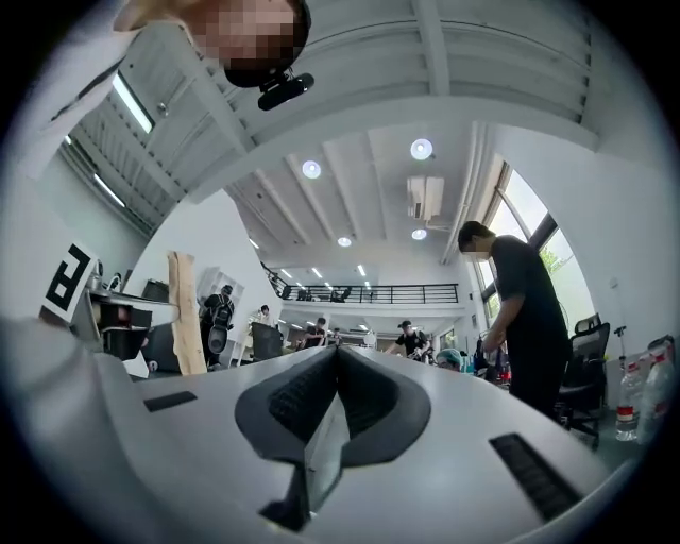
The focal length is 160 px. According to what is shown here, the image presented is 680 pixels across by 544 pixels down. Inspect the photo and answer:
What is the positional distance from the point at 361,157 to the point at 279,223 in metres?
4.34

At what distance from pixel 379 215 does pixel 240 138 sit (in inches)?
203.24

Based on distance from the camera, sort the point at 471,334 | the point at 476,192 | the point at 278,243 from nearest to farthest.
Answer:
the point at 476,192, the point at 471,334, the point at 278,243

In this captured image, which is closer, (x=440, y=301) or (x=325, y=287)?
(x=440, y=301)

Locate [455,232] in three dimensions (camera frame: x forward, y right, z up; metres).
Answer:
(4.358, 3.561, 1.150)

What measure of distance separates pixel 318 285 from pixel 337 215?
3177mm

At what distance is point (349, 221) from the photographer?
626.8cm

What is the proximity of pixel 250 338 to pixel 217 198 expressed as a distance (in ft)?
10.72

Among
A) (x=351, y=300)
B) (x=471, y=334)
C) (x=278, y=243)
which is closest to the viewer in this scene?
(x=471, y=334)

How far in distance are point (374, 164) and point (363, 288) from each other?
4.29 meters

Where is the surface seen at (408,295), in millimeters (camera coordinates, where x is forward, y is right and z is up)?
(5430, 2383, -966)

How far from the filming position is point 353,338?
5970 mm

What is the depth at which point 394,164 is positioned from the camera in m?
3.97

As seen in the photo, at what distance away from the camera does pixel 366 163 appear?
4.21 meters

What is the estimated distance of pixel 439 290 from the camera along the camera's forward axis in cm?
518.0

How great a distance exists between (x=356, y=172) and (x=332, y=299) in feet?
15.30

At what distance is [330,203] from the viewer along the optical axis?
5.71m

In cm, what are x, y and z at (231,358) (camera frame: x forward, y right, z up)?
(261.8, -223.1, -181.6)

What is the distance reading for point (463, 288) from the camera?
15.159ft

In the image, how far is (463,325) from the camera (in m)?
4.39

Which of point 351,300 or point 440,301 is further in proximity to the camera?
point 351,300

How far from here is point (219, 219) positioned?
115.94 inches

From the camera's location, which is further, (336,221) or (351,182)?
(336,221)
